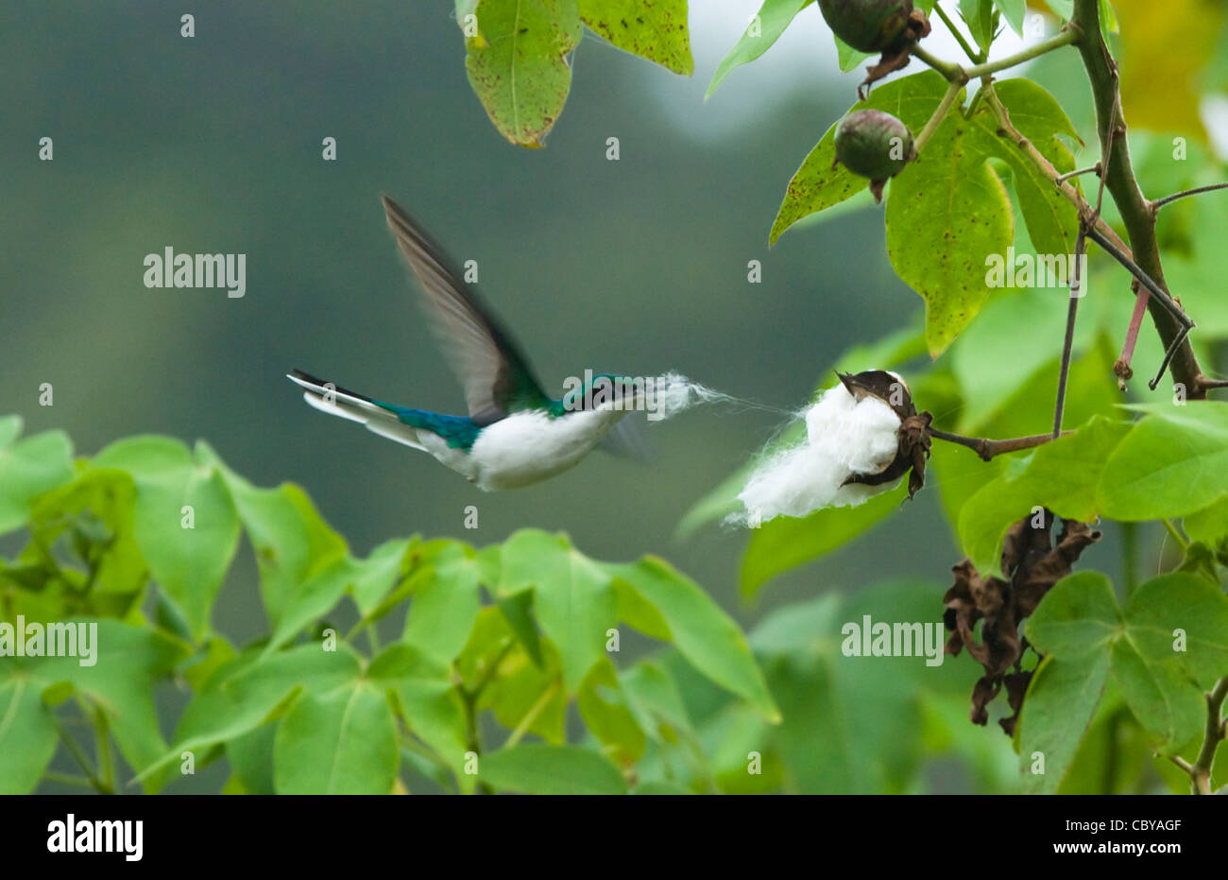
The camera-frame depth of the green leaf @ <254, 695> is sixty centimetres.
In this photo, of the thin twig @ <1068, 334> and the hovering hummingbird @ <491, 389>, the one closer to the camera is the thin twig.
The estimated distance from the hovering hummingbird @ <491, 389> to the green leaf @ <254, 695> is thirteen centimetres.
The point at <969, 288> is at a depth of fifty-one centimetres.
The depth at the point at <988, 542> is forty-seven centimetres.
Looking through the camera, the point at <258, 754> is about sixty-two centimetres away.
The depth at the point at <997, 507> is forty-six centimetres.
